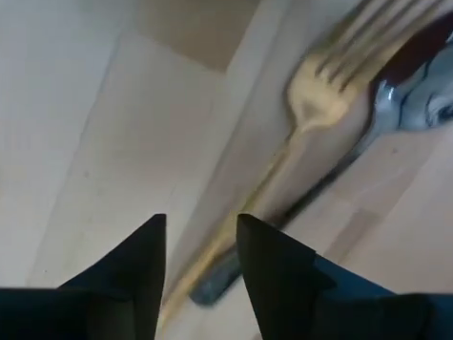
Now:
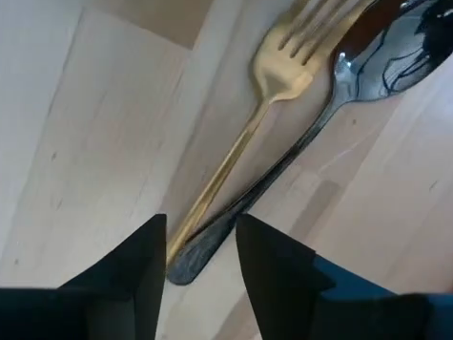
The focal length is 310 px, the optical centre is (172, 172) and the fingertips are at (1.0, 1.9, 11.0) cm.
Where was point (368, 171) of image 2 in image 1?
[409, 203]
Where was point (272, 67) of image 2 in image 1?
[307, 93]
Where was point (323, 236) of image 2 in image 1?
[359, 263]
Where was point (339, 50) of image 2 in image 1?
[379, 79]
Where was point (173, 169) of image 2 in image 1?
[202, 190]
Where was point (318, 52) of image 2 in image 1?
[355, 80]
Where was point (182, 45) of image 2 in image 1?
[215, 70]
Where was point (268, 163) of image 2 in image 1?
[301, 188]
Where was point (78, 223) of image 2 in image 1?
[105, 239]
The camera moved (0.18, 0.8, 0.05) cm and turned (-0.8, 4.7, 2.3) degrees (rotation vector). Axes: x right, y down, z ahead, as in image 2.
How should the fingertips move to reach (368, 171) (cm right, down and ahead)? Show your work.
Same point in image 1: (409, 203)
Lens distortion: small
Without the rotation = (409, 203) rotated by (0.8, -4.7, -2.3) degrees = (372, 189)
Shift in y = 189 - 171 = 18 px
Pixels from centre = 189 - 172 = 17 px
Depth = (focal length · move down - pixels from centre · move ahead) / shift = (310 · 0.8 - 17 · 0.05) / 18 = (248 - 0.85) / 18 = 247.15 / 18 = 13.7 cm
Right of the camera = (x - centre x) · depth / focal length = (368 - 172) · 13.7 / 310 = 8.7 cm
Down from the camera = (y - centre y) · depth / focal length = (171 - 172) · 13.7 / 310 = 0.0 cm
From the fingertips = (right, down, depth) - fingertips = (8.7, 0.0, 13.7) - (1.0, 1.9, 11.0) = (7.7, -1.9, 2.7) cm
Would closing now pinch that exact spot? no
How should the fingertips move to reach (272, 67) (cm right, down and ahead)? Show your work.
Same point in image 1: (307, 93)
Lens distortion: small
Without the rotation = (307, 93) rotated by (0.8, -4.7, -2.3) degrees = (275, 86)
Shift in y = 86 - 67 = 19 px
Pixels from centre = 86 - 172 = -86 px
Depth = (focal length · move down - pixels from centre · move ahead) / shift = (310 · 0.8 - (-86) · 0.05) / 19 = (248 - (-4.3)) / 19 = 252.3 / 19 = 13.3 cm
Right of the camera = (x - centre x) · depth / focal length = (272 - 172) · 13.3 / 310 = 4.3 cm
Down from the camera = (y - centre y) · depth / focal length = (67 - 172) · 13.3 / 310 = -4.5 cm
From the fingertips = (right, down, depth) - fingertips = (4.3, -4.5, 13.3) - (1.0, 1.9, 11.0) = (3.3, -6.4, 2.3) cm
Would closing now pinch that exact spot? no
